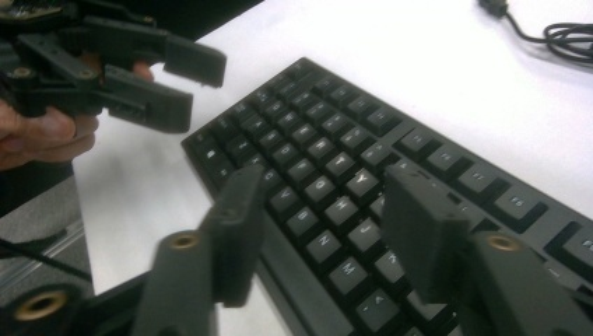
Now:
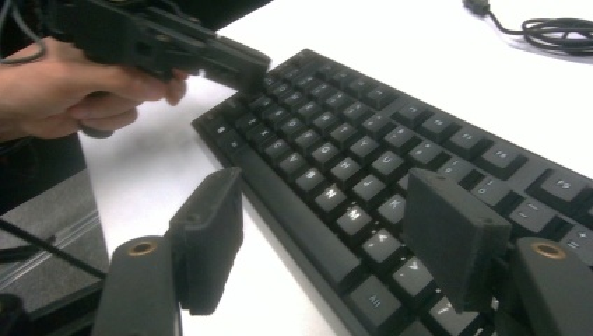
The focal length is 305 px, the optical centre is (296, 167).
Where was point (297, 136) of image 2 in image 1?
[290, 166]
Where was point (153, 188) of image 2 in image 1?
[141, 215]
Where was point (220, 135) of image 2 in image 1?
[209, 160]
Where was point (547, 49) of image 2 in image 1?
[572, 60]
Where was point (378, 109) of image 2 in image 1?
[379, 136]
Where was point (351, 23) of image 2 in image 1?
[354, 24]
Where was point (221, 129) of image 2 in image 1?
[211, 153]
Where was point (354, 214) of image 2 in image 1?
[349, 268]
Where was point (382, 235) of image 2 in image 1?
[379, 297]
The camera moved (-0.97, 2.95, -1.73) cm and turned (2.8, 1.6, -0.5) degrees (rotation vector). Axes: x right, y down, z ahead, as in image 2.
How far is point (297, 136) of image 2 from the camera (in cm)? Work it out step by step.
In image 1: (290, 166)
Lens distortion: small
Corrected for the turn = (290, 166) rotated by (-2.8, -1.6, 0.5) degrees = (281, 181)
Shift in y = 181 - 136 = 45 px
Pixels from centre = 181 - 167 = 14 px
Depth = (focal length * move down - pixels from centre * move ahead) / shift = (305 * 2.95 - 14 * (-1.73)) / 45 = (899.75 - (-24.22)) / 45 = 923.97 / 45 = 20.5 cm
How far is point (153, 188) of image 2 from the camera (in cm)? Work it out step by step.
In image 1: (141, 215)
Lens distortion: small
Corrected for the turn = (141, 215) rotated by (-2.8, -1.6, 0.5) degrees = (128, 230)
Shift in y = 230 - 188 = 42 px
Pixels from centre = 230 - 167 = 63 px
Depth = (focal length * move down - pixels from centre * move ahead) / shift = (305 * 2.95 - 63 * (-1.73)) / 42 = (899.75 - (-108.99)) / 42 = 1008.74 / 42 = 24.0 cm
